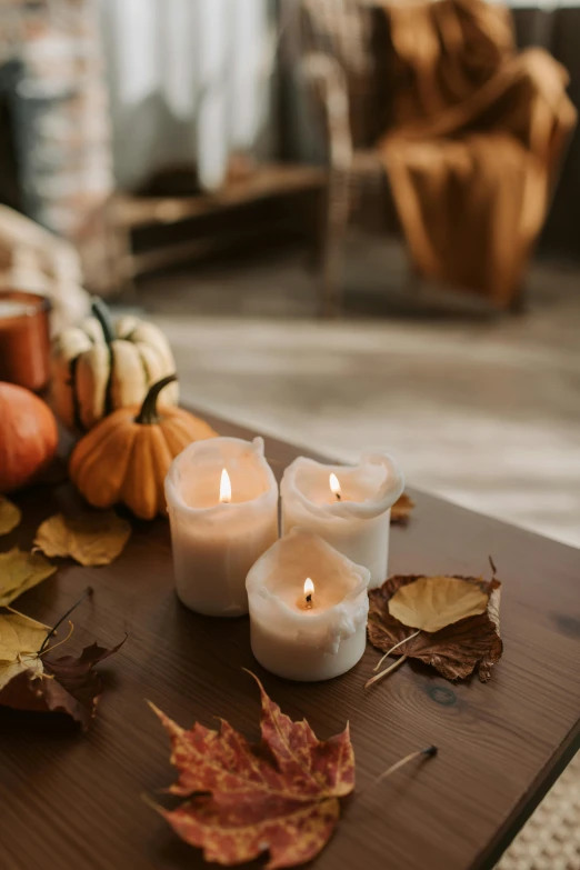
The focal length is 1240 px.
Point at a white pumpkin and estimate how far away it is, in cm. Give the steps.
Location: (108, 367)
Endpoints: (51, 396), (165, 338)
Size in the image = sqrt((165 - 51)**2 + (396 - 338)**2) = 128 px
Actual size ~ 9.6 cm
Distance = focal length * actual size / size in the image = 1240 * 9.6 / 128 = 93.0 cm
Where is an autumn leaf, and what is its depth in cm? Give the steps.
Location: (441, 642)
Endpoints: (369, 617), (500, 638)
Size in the image = sqrt((500 - 369)**2 + (638 - 617)**2) = 133 px
Actual size ~ 7.8 cm
Distance = focal length * actual size / size in the image = 1240 * 7.8 / 133 = 72.7 cm
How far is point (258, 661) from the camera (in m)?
0.72
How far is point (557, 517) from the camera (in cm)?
134.0
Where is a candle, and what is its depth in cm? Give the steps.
Location: (219, 520)
Endpoints: (210, 613), (228, 438)
Size in the image = sqrt((228 - 210)**2 + (613 - 438)**2) = 176 px
Actual size ~ 10.6 cm
Distance = focal length * actual size / size in the image = 1240 * 10.6 / 176 = 74.7 cm
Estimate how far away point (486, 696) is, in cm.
69.3
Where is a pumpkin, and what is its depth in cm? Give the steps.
Location: (135, 455)
Endpoints: (86, 498), (185, 410)
Size in the image = sqrt((185 - 86)**2 + (498 - 410)**2) = 132 px
Actual size ~ 9.0 cm
Distance = focal length * actual size / size in the image = 1240 * 9.0 / 132 = 84.5 cm
